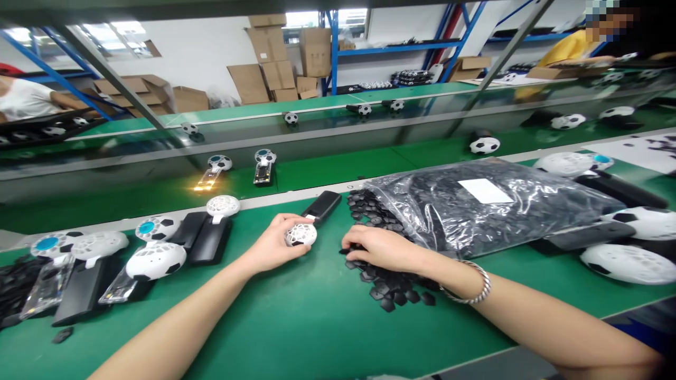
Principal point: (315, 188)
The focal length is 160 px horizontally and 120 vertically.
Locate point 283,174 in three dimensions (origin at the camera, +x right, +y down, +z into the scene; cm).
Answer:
(-10.0, -5.6, 51.0)

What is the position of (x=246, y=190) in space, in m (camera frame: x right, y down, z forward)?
(-0.191, 0.012, 0.454)

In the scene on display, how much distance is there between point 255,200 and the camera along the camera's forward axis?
41.3 cm

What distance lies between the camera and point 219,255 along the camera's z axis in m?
0.295

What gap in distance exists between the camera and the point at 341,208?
0.372 metres

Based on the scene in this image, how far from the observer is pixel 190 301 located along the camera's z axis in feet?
0.652

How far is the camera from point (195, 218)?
34.6cm

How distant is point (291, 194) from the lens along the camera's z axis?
426 millimetres

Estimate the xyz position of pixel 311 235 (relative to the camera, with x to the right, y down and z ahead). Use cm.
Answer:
(-0.7, 10.9, 28.3)

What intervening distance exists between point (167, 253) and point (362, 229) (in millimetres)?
300

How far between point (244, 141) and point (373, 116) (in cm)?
67.6

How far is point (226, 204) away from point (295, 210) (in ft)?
0.478

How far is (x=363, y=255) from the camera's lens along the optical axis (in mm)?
256

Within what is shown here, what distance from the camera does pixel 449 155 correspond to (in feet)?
1.771

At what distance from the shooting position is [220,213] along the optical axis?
339mm

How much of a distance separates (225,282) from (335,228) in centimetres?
20.3
